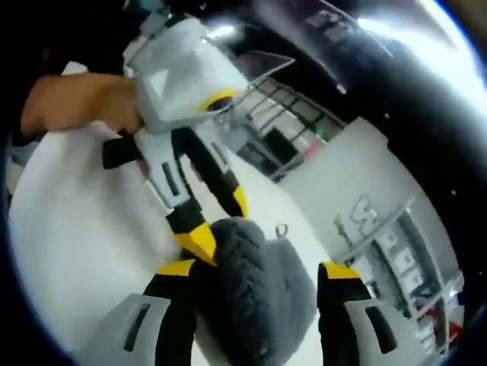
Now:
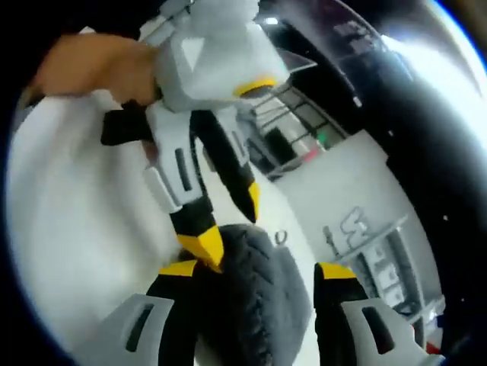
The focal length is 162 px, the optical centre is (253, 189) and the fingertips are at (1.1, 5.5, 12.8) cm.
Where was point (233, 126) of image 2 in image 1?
[213, 137]
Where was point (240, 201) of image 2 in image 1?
[228, 206]
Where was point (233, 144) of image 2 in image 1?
[213, 154]
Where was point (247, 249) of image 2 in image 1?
[237, 239]
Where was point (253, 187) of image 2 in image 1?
[237, 191]
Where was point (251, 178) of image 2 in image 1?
[235, 183]
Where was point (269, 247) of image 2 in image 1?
[260, 237]
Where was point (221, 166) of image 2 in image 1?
[206, 176]
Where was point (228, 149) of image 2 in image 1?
[209, 160]
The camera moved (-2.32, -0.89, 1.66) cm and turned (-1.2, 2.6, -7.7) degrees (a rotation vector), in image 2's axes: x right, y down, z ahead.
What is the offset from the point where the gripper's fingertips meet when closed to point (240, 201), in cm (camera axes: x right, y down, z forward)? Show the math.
In image 1: (228, 206)
Lens distortion: small
With the camera's turn undone = (228, 206) rotated by (1.2, -2.6, 7.7) degrees = (219, 199)
Disparity in x = 219 - 240 = -21 px
Pixels from centre = 219 - 253 = -34 px
Depth = (focal length * move right - pixels from centre * move ahead) / disparity = (162 * (-2.32) - (-34) * 1.66) / (-21) = (-375.84 - (-56.44)) / (-21) = -319.4 / (-21) = 15.2 cm
Right of the camera = (x - centre x) * depth / focal length = (240 - 253) * 15.2 / 162 = -1.2 cm
Down from the camera = (y - centre y) * depth / focal length = (201 - 189) * 15.2 / 162 = 1.1 cm
From the fingertips = (right, down, depth) - fingertips = (-1.2, 1.1, 15.2) - (1.1, 5.5, 12.8) = (-2.3, -4.4, 2.4) cm
Between the fingers? no
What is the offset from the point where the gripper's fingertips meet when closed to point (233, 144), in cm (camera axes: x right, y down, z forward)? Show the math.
In image 1: (213, 154)
Lens distortion: small
With the camera's turn undone = (213, 154) rotated by (1.2, -2.6, 7.7) degrees = (210, 144)
Disparity in x = 210 - 233 = -23 px
Pixels from centre = 210 - 253 = -43 px
Depth = (focal length * move right - pixels from centre * move ahead) / disparity = (162 * (-2.32) - (-43) * 1.66) / (-23) = (-375.84 - (-71.38)) / (-23) = -304.46 / (-23) = 13.2 cm
Right of the camera: about -1.8 cm
Down from the camera: about -3.8 cm
From the fingertips = (right, down, depth) - fingertips = (-1.8, -3.8, 13.2) - (1.1, 5.5, 12.8) = (-2.9, -9.3, 0.4) cm
Between the fingers? no
